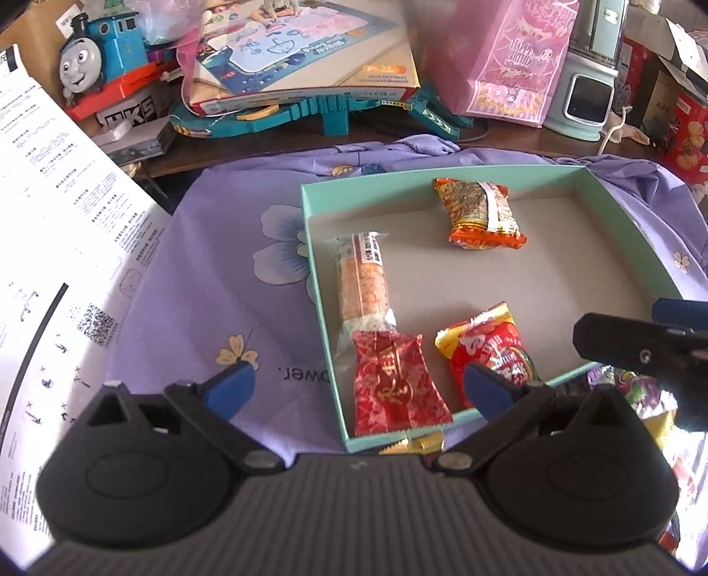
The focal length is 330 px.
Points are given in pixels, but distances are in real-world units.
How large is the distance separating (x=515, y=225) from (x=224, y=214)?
0.33m

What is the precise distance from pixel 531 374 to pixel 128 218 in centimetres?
54.7

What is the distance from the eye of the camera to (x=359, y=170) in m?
0.40

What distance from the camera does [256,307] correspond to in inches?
11.57

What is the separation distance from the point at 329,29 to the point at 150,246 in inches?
16.38

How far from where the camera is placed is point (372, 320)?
0.25 meters

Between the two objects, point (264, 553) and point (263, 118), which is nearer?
point (264, 553)

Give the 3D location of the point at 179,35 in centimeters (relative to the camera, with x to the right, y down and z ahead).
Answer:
(-30.7, -43.1, 38.4)

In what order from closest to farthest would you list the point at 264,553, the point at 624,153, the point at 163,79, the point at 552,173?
the point at 264,553, the point at 552,173, the point at 163,79, the point at 624,153

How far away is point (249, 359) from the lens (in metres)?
0.26

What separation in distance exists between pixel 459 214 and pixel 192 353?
0.28 meters

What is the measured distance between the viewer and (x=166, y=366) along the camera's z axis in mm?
259

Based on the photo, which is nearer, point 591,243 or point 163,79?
point 591,243

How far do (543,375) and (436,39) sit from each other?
543 mm

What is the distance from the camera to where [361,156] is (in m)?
0.41

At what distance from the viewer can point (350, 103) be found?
1.363ft

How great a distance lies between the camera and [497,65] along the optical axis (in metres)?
0.37

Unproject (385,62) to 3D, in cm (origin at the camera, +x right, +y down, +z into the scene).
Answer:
(3.9, -30.8, 38.2)

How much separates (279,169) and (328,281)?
7.82 inches

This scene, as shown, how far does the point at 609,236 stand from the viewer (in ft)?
1.10

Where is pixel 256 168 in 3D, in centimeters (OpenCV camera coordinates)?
(-13.7, -15.8, 41.4)

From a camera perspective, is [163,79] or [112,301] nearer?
[112,301]

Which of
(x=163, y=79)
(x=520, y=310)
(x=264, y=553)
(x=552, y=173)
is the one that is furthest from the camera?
(x=163, y=79)
